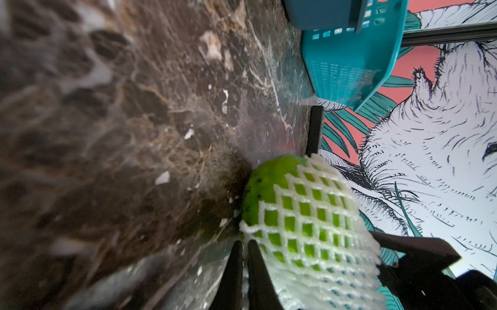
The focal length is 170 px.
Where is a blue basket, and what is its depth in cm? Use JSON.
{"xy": [349, 57], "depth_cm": 21.9}
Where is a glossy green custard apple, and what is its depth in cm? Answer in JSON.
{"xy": [302, 221], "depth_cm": 9.2}
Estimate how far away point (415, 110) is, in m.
0.569
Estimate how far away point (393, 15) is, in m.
0.177
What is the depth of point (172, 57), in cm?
6.3
